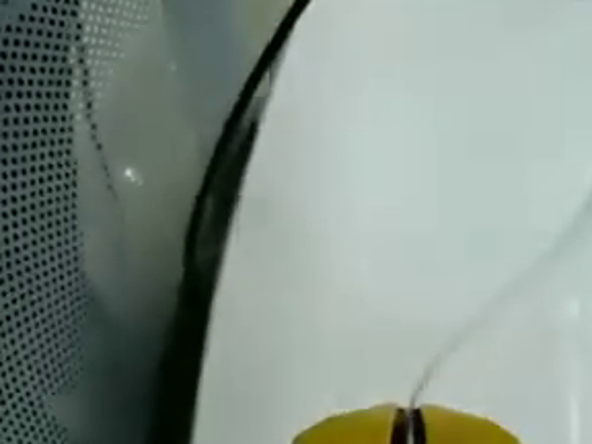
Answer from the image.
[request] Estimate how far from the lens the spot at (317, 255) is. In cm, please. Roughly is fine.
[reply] 25 cm
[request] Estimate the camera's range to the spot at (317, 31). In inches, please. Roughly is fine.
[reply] 13 in
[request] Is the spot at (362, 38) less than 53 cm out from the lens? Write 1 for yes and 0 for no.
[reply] 1
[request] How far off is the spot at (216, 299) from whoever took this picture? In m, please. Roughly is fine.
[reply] 0.22 m
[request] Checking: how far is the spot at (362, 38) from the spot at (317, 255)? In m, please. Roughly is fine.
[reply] 0.21 m
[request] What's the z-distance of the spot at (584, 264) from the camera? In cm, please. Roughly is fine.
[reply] 33 cm
